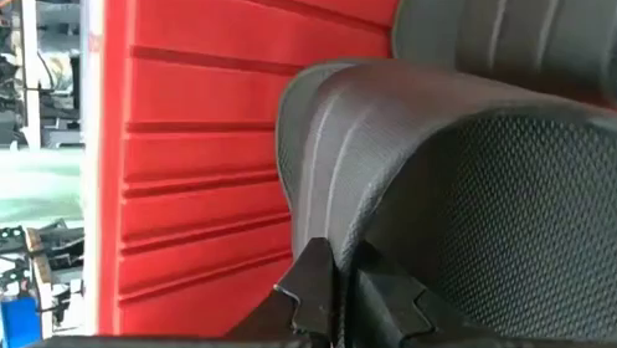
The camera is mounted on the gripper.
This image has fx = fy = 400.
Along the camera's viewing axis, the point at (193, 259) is 21.5 centimeters out.
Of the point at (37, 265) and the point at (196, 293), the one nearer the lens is the point at (196, 293).
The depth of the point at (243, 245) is 23.8 centimeters.
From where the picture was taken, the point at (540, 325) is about 13.0 centimeters away.
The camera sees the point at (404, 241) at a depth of 14.3 centimeters.
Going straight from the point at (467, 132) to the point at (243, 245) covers 15.2 centimeters.
